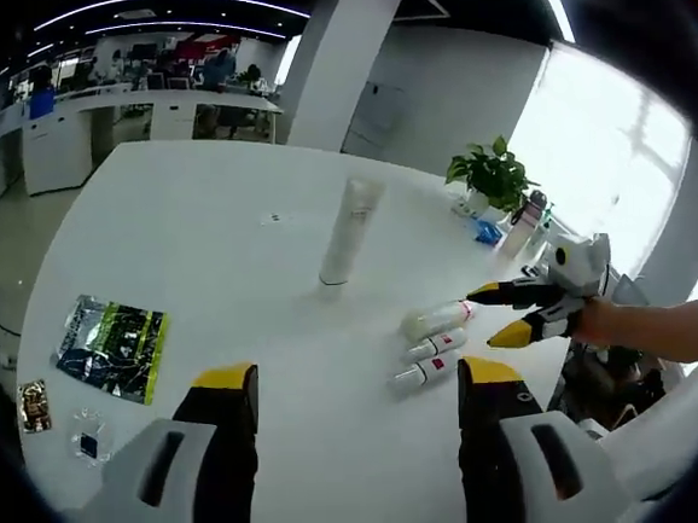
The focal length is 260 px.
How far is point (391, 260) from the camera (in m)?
0.512
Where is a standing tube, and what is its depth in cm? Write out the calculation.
Pixel: (349, 231)
Endpoints: (333, 227), (363, 236)
Size in the image = sqrt((363 - 333)^2 + (236 - 227)^2) = 31 px
Actual size: about 3.8 cm
Distance = focal length * actual size / size in the image = 260 * 3.8 / 31 = 31.9 cm
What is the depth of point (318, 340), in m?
0.303
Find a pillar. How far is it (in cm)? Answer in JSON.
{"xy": [329, 64], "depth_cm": 212.1}
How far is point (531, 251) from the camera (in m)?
0.998
